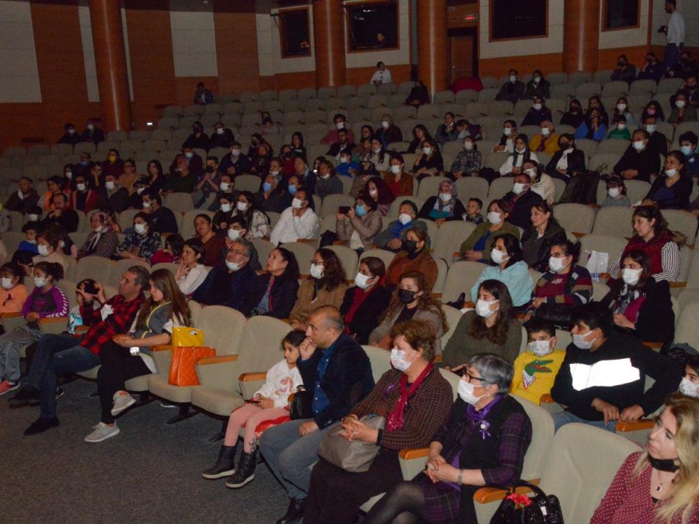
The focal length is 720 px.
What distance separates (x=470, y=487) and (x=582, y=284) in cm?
221

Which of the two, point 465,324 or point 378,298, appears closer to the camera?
point 465,324

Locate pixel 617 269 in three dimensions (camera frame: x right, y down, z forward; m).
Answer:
(2.12, 0.06, 5.64)

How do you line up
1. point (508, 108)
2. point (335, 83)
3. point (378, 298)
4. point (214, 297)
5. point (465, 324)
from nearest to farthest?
point (465, 324)
point (378, 298)
point (214, 297)
point (508, 108)
point (335, 83)

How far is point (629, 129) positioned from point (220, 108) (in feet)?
29.6

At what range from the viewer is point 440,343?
4626 mm

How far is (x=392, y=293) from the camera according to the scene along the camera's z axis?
529 cm

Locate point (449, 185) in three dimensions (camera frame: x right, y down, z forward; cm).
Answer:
(105, -81, 752)

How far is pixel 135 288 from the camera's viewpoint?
5574mm

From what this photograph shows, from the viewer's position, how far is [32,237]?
25.4 feet

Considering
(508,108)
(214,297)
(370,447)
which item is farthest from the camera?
(508,108)

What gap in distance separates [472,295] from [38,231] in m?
5.44

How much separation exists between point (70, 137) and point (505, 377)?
13556mm

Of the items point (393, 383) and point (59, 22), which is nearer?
point (393, 383)

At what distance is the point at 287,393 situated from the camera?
14.2 feet

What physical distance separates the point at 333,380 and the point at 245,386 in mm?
778

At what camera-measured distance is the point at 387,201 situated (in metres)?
8.15

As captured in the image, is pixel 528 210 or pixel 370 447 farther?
pixel 528 210

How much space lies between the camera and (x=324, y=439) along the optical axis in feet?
12.0

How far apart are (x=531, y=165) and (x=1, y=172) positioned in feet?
32.7

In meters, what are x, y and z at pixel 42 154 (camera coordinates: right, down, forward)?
(-6.07, -2.12, 14.25)

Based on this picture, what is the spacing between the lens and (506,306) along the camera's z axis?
4197 mm

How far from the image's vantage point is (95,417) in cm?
551
